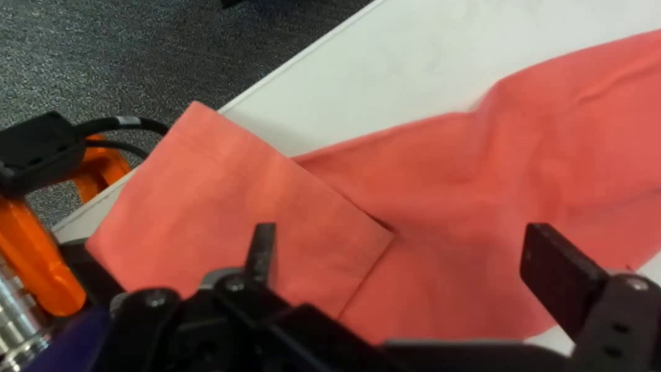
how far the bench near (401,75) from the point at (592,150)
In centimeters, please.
8.5 cm
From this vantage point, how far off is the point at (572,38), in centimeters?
20.6 cm
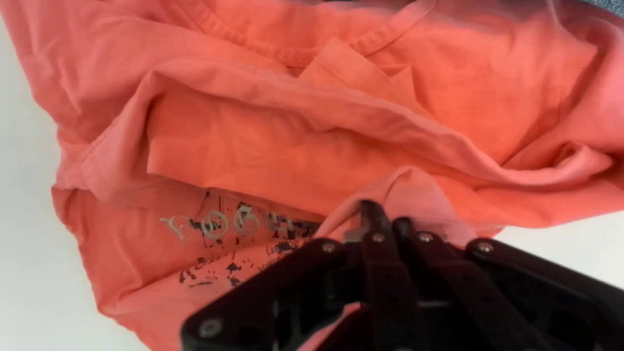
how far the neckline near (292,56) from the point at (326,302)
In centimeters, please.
16.1 cm
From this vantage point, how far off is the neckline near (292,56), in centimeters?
22.9 cm
